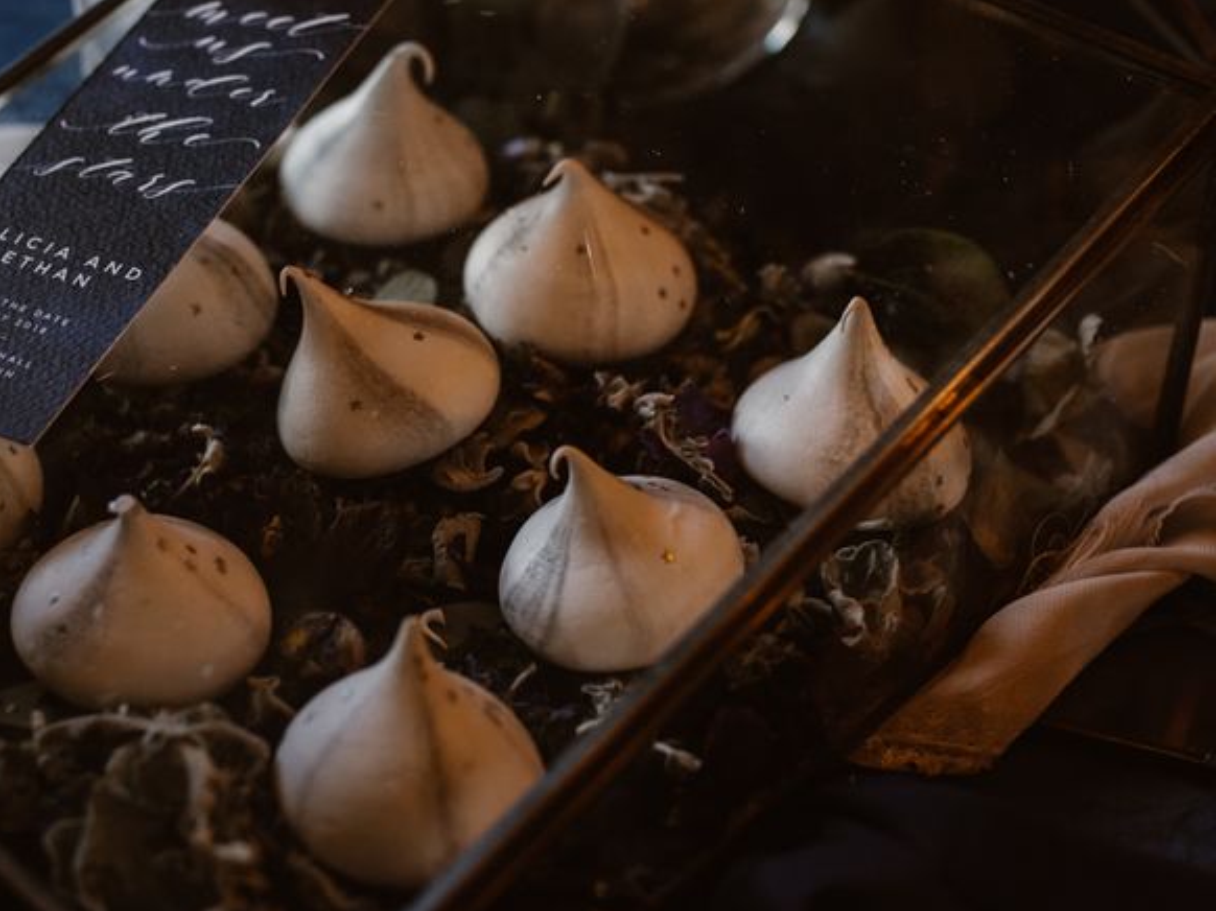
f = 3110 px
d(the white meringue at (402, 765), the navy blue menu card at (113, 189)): 14.6 cm
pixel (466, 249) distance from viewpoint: 63.7 cm
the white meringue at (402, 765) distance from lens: 52.1 cm
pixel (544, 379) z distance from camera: 61.1 cm
